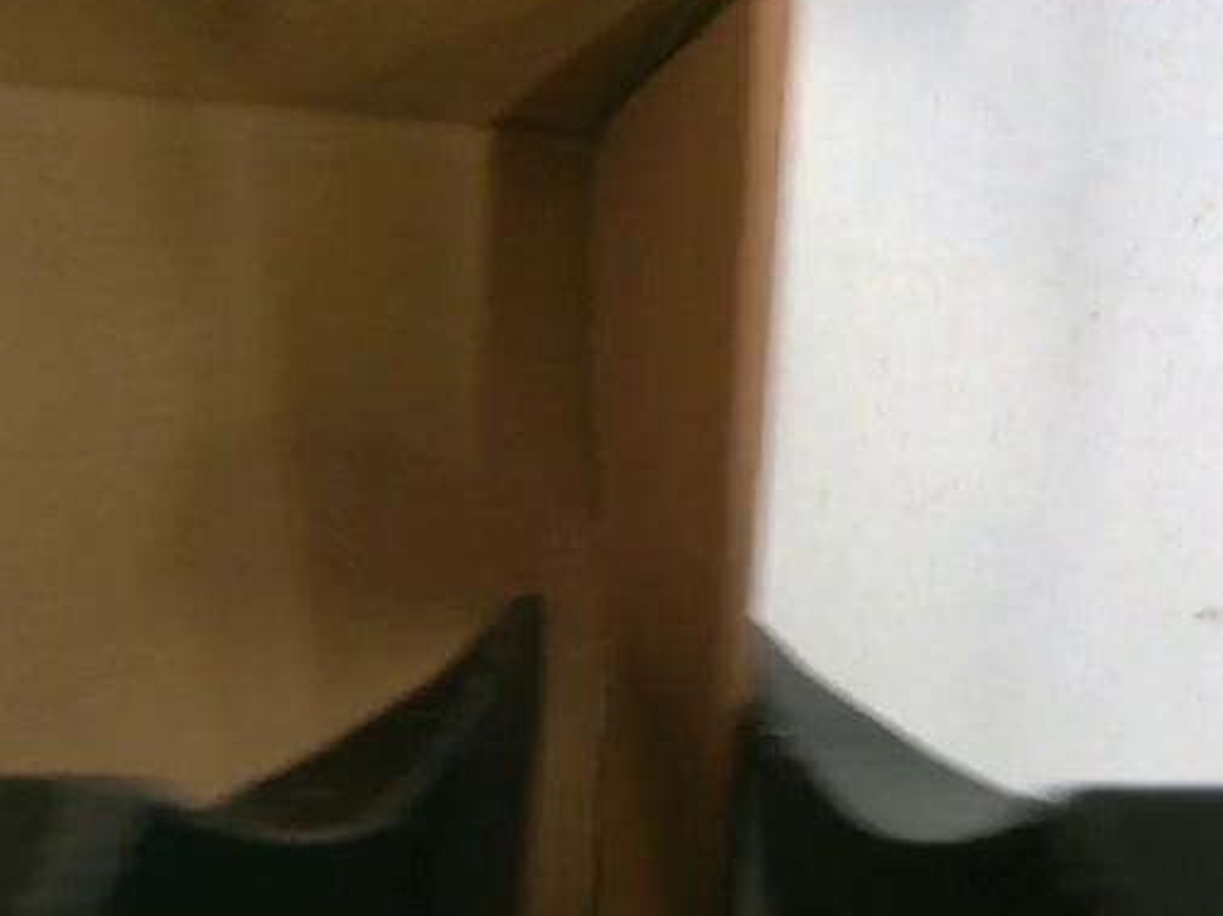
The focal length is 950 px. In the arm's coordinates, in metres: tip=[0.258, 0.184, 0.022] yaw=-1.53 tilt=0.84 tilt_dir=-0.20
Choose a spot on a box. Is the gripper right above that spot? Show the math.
Box: at (311, 272)
Where the gripper would land: (623, 623)
Offset right in the picture ≈ -0.045 m
Offset up in the picture ≈ 0.053 m
Picture right, in the arm's axes = (cos(yaw), sin(yaw)) = (cos(-1.53), sin(-1.53)) = (0.041, -0.999)
Picture up, in the arm's axes = (-sin(yaw), cos(yaw)) = (0.999, 0.041)
Move = offset right × picture right + offset up × picture up = -0.045 × (0.041, -0.999) + 0.053 × (0.999, 0.041) = (0.051, 0.047) m
Target = tip + move = (0.258, 0.184) + (0.051, 0.047) = (0.309, 0.231) m
Distance to move = √(0.051² + 0.047²) = 0.069 m
Lined up (within 0.02 m)? 0.069 ≥ 0.02, so no
